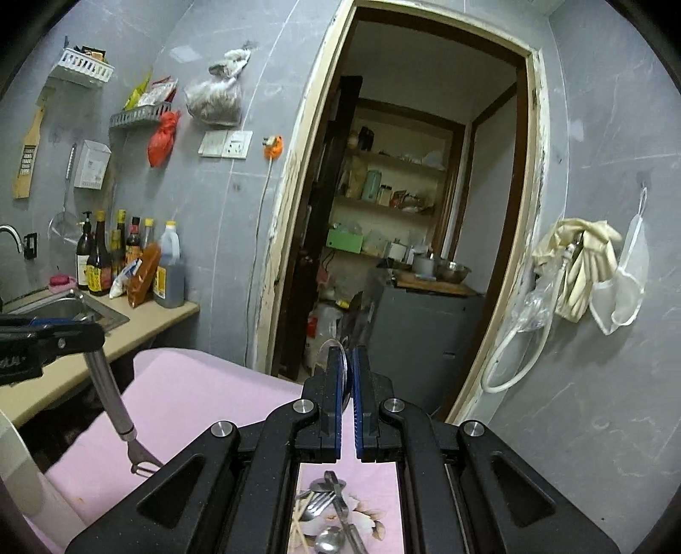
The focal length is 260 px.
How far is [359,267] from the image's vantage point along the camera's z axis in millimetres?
1993

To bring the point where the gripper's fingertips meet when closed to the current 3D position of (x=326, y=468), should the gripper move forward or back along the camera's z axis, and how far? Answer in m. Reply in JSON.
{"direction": "forward", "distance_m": 0.193}

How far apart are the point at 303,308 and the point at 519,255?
1.223 metres

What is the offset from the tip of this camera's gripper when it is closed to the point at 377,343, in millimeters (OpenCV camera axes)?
(150, 207, 989)

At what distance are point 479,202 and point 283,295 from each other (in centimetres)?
127.4

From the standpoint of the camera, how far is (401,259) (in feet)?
6.272

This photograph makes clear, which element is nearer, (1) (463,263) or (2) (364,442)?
(2) (364,442)

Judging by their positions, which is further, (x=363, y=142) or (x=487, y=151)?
(x=363, y=142)

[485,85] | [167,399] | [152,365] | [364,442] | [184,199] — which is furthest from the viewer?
[485,85]

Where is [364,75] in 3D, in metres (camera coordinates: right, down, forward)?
(0.176, -1.664, 1.548)

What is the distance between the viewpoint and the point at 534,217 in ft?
2.017

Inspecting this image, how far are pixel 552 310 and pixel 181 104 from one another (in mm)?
1292

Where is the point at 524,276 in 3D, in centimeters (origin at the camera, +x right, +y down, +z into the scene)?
(54.7, -3.3, 65.1)

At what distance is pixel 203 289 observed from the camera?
29.06 inches

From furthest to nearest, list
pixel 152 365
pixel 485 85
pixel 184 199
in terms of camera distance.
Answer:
pixel 485 85, pixel 184 199, pixel 152 365

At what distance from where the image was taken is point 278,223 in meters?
0.695

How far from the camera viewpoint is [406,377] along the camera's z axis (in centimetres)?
115.9

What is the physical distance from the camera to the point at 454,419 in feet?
2.614

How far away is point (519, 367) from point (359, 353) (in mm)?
807

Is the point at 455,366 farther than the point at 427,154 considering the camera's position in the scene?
No

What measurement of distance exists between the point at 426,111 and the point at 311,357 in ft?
6.655

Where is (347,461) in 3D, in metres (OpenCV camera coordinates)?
(0.007, 0.269, 0.341)

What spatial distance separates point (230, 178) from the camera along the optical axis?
65.9 centimetres

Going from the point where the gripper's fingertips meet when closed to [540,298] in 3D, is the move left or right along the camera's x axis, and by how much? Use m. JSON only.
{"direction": "right", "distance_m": 0.499}

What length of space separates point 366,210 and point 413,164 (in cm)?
52.2

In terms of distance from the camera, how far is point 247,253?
70.8cm

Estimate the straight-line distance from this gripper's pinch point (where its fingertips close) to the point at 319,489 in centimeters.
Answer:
28.2
